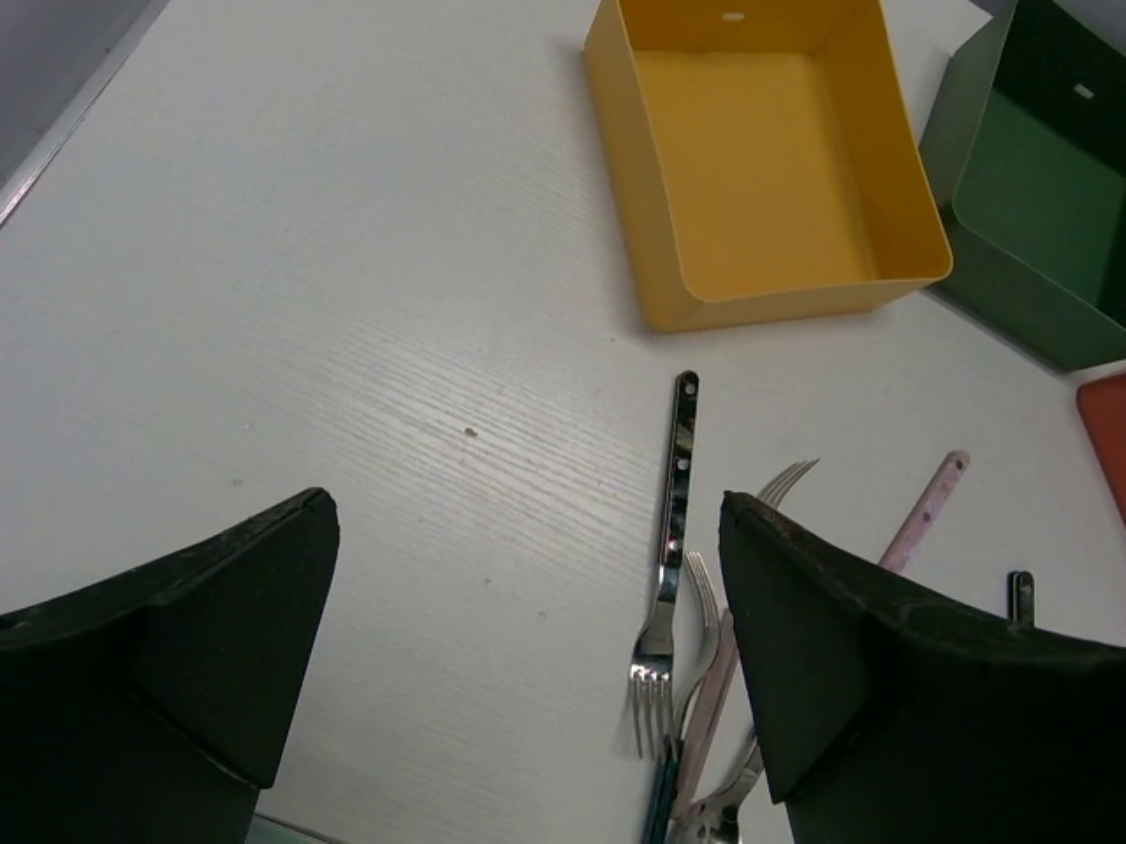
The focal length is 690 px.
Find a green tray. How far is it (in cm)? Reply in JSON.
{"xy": [1023, 148], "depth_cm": 52.5}
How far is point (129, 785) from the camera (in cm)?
7.8
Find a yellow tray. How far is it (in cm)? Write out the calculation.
Location: (771, 189)
Endpoints: (614, 182), (906, 116)
Size in pixels = √((906 - 614)² + (182 - 116)²) = 299 px
True size ≈ 19.2 cm
Distance from the camera = focal length × true size / size in pixels = 690 × 19.2 / 299 = 44.3 cm
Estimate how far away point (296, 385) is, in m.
0.357
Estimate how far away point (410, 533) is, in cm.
35.7
